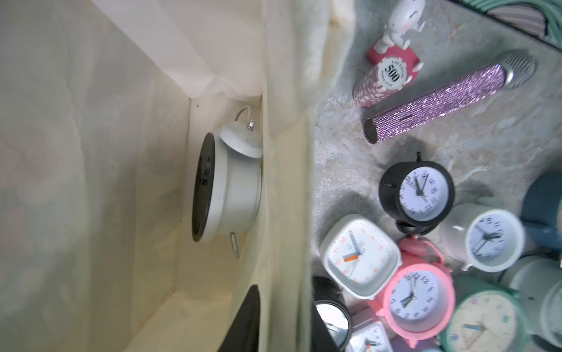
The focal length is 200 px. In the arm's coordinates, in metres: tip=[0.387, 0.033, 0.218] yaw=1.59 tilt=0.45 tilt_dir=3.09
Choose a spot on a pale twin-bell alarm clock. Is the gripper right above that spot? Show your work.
Pale twin-bell alarm clock: at (483, 232)
Spot straight below the gripper: (272, 212)
Offset right in the picture ≈ 0.308 m
Offset up in the picture ≈ -0.026 m
Picture right, in the arm's axes = (cos(yaw), sin(yaw)) = (cos(1.59), sin(1.59)) = (-0.019, 1.000)
Picture up, in the arm's axes = (-sin(yaw), cos(yaw)) = (-1.000, -0.019)
Move = offset right * picture right + offset up * picture up = 0.308 * (-0.019, 1.000) + (-0.026) * (-1.000, -0.019) = (0.020, 0.308) m
New position = tip + move = (0.387, 0.033) + (0.020, 0.308) = (0.407, 0.341) m
Distance to move = sqrt(0.020^2 + 0.308^2) = 0.309 m
Lined up (within 0.02 m)? 0.309 >= 0.02, so no
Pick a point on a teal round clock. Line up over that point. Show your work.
Teal round clock: at (486, 326)
Spot straight below the gripper: (272, 212)
Offset right in the picture ≈ 0.323 m
Offset up in the picture ≈ -0.161 m
Picture right, in the arm's axes = (cos(yaw), sin(yaw)) = (cos(1.59), sin(1.59)) = (-0.019, 1.000)
Picture up, in the arm's axes = (-sin(yaw), cos(yaw)) = (-1.000, -0.019)
Move = offset right * picture right + offset up * picture up = 0.323 * (-0.019, 1.000) + (-0.161) * (-1.000, -0.019) = (0.155, 0.326) m
New position = tip + move = (0.387, 0.033) + (0.155, 0.326) = (0.542, 0.359) m
Distance to move = sqrt(0.155^2 + 0.326^2) = 0.361 m
Lined up before the move (within 0.02 m)? 0.361 >= 0.02, so no
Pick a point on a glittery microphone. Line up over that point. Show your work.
Glittery microphone: at (506, 75)
Spot straight below the gripper: (272, 212)
Offset right in the picture ≈ 0.314 m
Offset up in the picture ≈ 0.178 m
Picture right, in the arm's axes = (cos(yaw), sin(yaw)) = (cos(1.59), sin(1.59)) = (-0.019, 1.000)
Picture up, in the arm's axes = (-sin(yaw), cos(yaw)) = (-1.000, -0.019)
Move = offset right * picture right + offset up * picture up = 0.314 * (-0.019, 1.000) + 0.178 * (-1.000, -0.019) = (-0.184, 0.311) m
New position = tip + move = (0.387, 0.033) + (-0.184, 0.311) = (0.203, 0.344) m
Distance to move = sqrt((-0.184)^2 + 0.311^2) = 0.361 m
Lined up before the move (within 0.02 m)? 0.361 >= 0.02, so no
